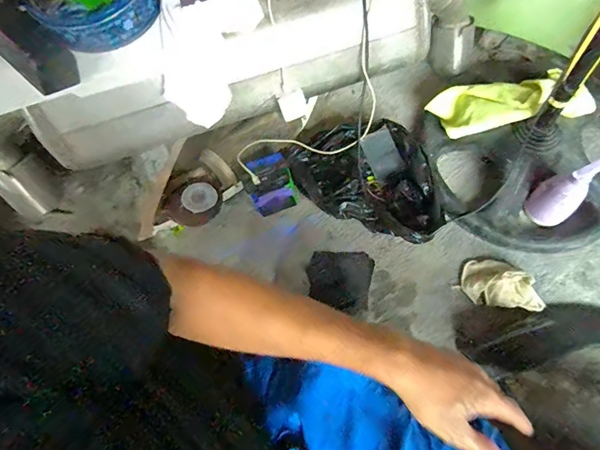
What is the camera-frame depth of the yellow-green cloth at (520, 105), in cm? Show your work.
Edge pixels: (433, 115), (586, 87)
Physical span across the view ≈ 34.8 cm
Apparent span = sqrt((586 - 433)^2 + (115 - 87)^2) = 156 px
Focal length ≈ 390 px
Depth = focal length * physical span / apparent span = 390 * 34.8 / 156 = 87.0 cm
